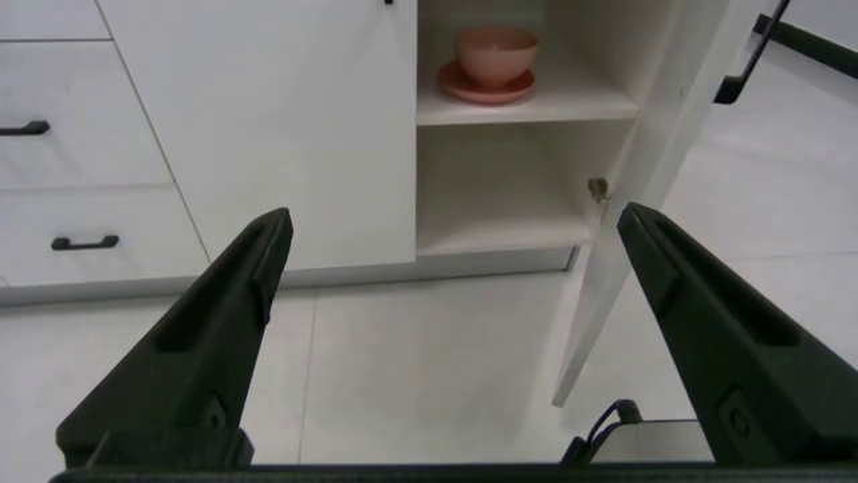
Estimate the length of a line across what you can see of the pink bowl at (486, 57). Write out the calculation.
True size ≈ 12.7 cm
Edges: (457, 57), (534, 57)
Size in the image = 534 - 457 = 77 px
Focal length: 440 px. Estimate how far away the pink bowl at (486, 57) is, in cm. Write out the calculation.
Depth = focal length * true size / size in the image = 440 * 12.7 / 77 = 72.6 cm
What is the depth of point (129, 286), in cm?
90.4
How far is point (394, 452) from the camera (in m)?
0.714
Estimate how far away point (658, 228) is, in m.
0.116
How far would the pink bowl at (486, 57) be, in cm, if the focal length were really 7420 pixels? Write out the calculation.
Depth = focal length * true size / size in the image = 7420 * 12.7 / 77 = 1223.8 cm
